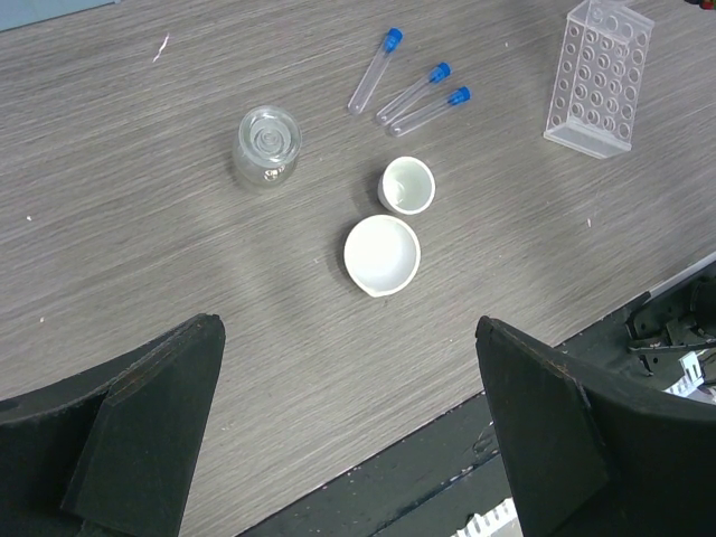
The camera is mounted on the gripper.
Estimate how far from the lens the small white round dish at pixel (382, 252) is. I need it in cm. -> Around 36.8 centimeters
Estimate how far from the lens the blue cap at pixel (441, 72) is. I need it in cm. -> Around 38.7 centimeters
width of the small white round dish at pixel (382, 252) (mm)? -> Around 65 millimeters
